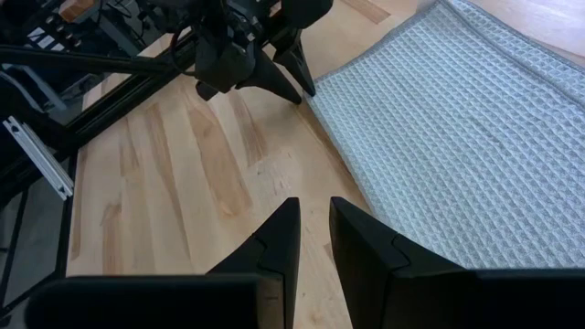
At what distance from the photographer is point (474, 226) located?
221 mm

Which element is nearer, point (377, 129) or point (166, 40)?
point (377, 129)

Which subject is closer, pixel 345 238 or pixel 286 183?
pixel 345 238

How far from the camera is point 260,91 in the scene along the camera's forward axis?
408 millimetres

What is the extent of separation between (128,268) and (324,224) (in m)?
0.240

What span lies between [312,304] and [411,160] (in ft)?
0.493

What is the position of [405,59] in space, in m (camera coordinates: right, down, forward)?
(0.126, -0.114, 0.328)

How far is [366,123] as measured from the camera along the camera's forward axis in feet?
1.007

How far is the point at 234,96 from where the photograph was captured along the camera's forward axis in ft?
1.401

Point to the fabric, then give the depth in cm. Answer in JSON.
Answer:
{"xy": [457, 137], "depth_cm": 26.0}

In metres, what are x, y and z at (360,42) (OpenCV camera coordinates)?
(0.087, -0.152, 0.374)

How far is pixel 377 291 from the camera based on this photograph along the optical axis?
66 millimetres

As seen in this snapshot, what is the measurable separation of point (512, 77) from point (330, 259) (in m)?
0.230

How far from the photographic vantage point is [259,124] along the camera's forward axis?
375 mm

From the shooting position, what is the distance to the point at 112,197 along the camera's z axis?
1.396 ft

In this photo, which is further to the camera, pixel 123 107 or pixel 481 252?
pixel 123 107

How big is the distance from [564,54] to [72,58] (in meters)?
0.599

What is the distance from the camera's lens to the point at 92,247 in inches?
15.34
